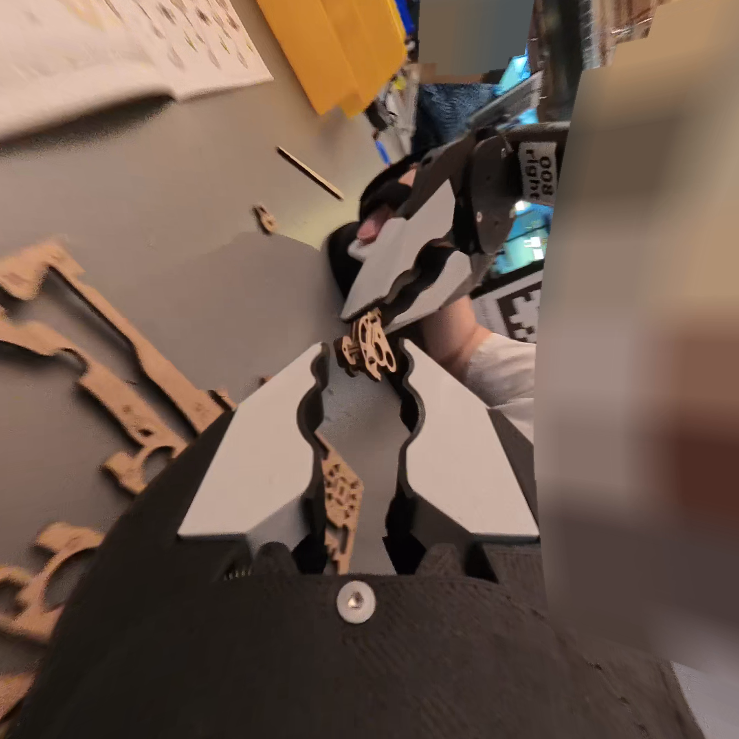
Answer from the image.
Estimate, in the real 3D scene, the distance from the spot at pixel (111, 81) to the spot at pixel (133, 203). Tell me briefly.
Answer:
About 0.04 m.
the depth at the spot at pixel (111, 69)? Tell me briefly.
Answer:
0.12 m or so.
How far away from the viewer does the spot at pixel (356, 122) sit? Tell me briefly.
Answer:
Depth: 0.50 m.
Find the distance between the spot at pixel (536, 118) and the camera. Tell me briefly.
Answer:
Depth: 4.74 m.
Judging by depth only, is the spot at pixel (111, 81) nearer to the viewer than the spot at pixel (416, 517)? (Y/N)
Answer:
N.
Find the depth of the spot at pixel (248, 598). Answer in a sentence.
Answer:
It's roughly 0.05 m from the lens.
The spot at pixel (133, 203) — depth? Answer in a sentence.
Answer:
Its depth is about 0.13 m.
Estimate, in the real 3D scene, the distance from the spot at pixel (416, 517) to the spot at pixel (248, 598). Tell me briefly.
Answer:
Just about 0.04 m.
